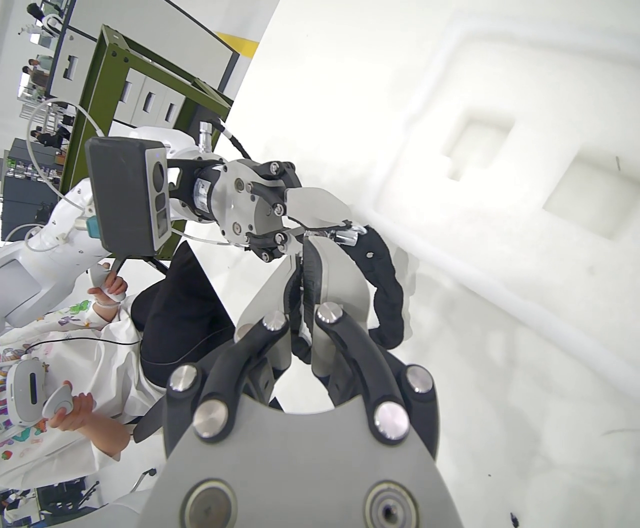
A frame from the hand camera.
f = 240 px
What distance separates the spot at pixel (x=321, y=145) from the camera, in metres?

0.325 metres

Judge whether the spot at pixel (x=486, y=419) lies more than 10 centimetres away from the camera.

yes

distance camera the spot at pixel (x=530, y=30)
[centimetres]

15.7 centimetres

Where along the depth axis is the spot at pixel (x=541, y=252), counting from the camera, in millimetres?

160 millimetres

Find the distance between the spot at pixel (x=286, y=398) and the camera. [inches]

14.2 inches

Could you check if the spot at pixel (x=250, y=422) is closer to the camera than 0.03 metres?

no

